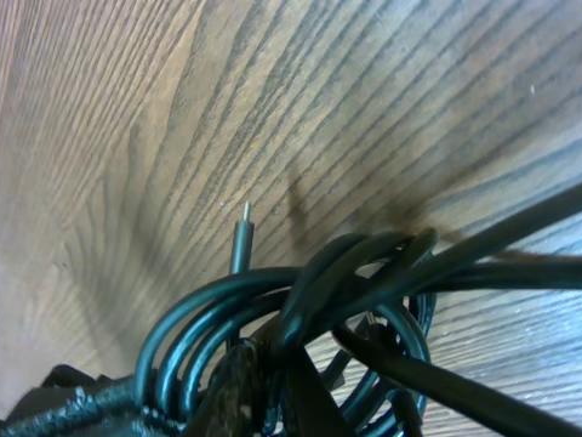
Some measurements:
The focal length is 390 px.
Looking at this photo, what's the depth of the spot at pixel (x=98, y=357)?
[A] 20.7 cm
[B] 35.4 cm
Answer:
B
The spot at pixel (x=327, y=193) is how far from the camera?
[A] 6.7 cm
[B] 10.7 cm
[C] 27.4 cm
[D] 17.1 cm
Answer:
D
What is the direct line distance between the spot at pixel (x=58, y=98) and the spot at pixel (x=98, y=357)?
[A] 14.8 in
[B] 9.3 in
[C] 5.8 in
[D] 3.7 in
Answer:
B
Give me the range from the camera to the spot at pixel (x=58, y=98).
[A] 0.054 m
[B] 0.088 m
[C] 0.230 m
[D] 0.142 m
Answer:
C
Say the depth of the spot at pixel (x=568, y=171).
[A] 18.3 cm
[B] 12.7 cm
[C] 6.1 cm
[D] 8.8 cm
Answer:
B
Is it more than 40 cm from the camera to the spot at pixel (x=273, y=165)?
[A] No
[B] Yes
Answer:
A
